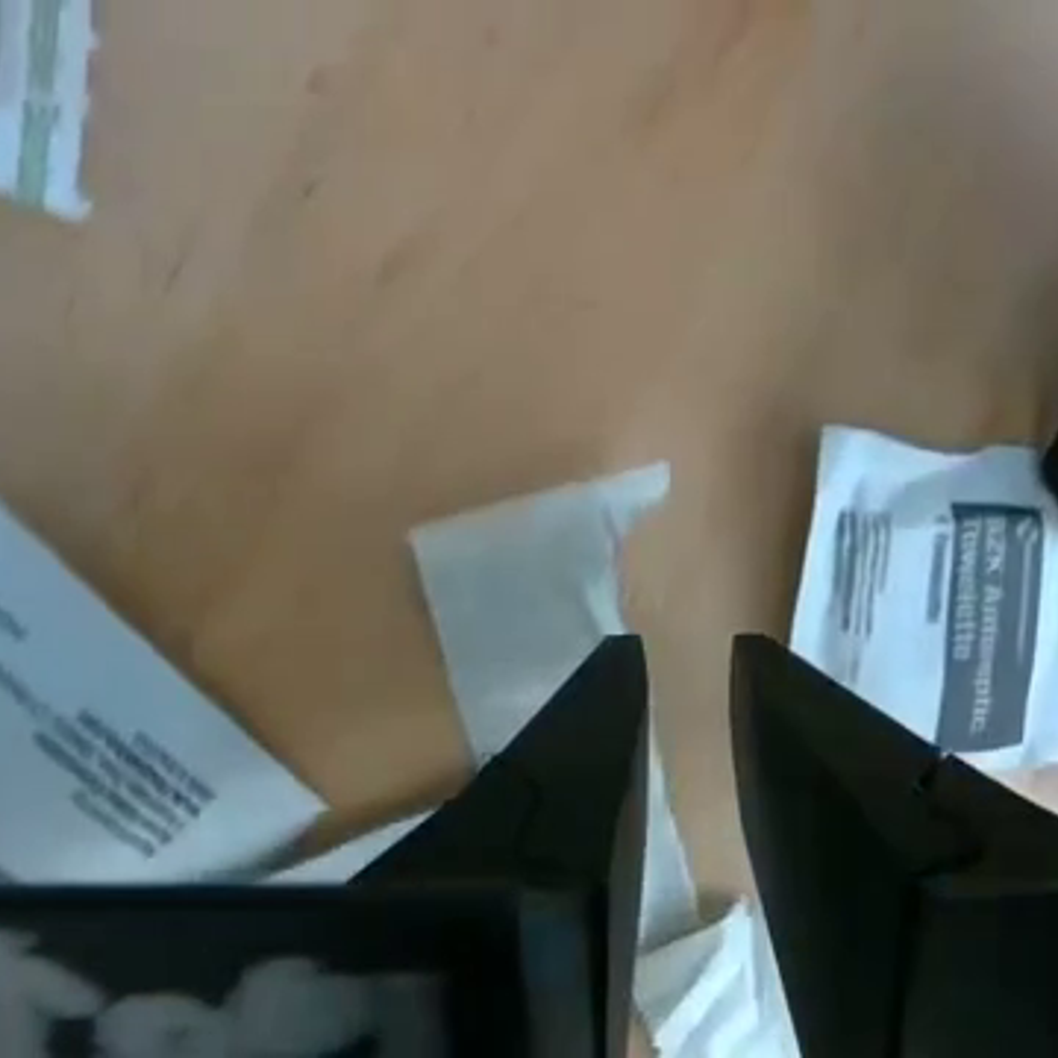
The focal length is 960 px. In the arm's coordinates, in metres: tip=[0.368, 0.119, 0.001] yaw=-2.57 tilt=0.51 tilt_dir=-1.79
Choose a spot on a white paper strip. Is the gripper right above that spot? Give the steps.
White paper strip: at (536, 574)
Spot straight below the gripper: (667, 671)
Error right in the picture ≈ -0.018 m
Error up in the picture ≈ 0.013 m
Picture right, in the arm's axes = (cos(yaw), sin(yaw)) = (cos(-2.57), sin(-2.57)) = (-0.841, -0.541)
Picture up, in the arm's axes = (-sin(yaw), cos(yaw)) = (0.541, -0.841)
Move = error right × picture right + error up × picture up = -0.018 × (-0.841, -0.541) + 0.013 × (0.541, -0.841) = (0.022, -0.001) m
Goal = tip + move = (0.368, 0.119) + (0.022, -0.001) = (0.390, 0.118) m
Distance to move = √(0.022² + (-0.001)²) = 0.022 m
Lined up (within 0.02 m)? 0.022 ≥ 0.02, so no
